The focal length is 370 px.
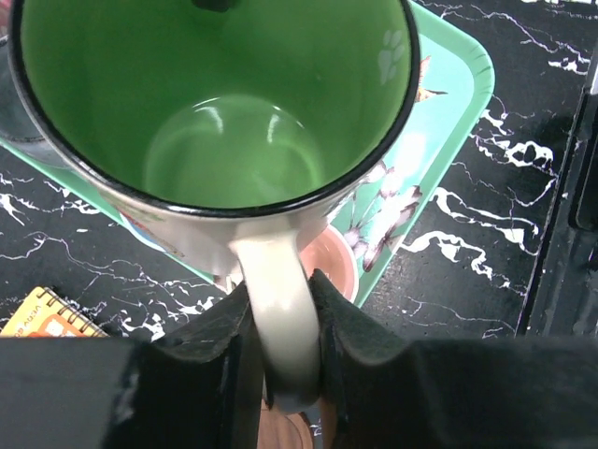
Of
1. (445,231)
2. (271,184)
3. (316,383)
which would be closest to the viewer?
(316,383)

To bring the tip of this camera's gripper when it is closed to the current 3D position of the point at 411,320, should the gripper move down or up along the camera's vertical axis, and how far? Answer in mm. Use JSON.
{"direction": "down", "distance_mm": 66}

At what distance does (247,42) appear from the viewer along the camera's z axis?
15.3cm

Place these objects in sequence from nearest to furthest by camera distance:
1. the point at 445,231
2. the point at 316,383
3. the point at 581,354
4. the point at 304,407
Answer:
1. the point at 581,354
2. the point at 316,383
3. the point at 304,407
4. the point at 445,231

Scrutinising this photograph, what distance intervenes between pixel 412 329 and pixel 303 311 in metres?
0.270

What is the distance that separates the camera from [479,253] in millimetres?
334

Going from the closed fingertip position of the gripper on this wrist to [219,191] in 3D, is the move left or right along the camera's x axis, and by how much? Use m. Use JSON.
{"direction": "left", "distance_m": 0.031}

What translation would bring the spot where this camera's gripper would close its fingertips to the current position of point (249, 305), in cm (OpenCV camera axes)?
(-1.0, 0.2, -5.1)

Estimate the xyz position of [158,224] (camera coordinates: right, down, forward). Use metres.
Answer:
(-0.034, 0.000, 0.093)

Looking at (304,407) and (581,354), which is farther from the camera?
(304,407)

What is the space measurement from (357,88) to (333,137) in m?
0.030

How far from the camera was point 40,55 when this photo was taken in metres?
0.089

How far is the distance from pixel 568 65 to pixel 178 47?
1.217ft

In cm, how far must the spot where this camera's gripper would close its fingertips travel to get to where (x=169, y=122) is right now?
8.5

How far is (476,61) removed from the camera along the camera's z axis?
0.327 m

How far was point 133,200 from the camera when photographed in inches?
3.18

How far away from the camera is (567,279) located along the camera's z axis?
0.332 metres

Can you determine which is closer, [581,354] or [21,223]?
[581,354]

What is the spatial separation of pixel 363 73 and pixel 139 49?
3.14 inches

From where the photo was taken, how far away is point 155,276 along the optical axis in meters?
0.337

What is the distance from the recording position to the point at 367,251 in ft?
1.085

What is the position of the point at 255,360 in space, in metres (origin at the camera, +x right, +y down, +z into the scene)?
(-0.008, 0.030, 0.083)

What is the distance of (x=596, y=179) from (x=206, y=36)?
1.205ft

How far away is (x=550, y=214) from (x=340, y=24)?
1.005 ft

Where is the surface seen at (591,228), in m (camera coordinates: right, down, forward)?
(0.275, 0.002, 0.332)

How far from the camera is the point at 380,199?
33.2 centimetres

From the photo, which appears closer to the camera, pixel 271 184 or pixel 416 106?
pixel 271 184
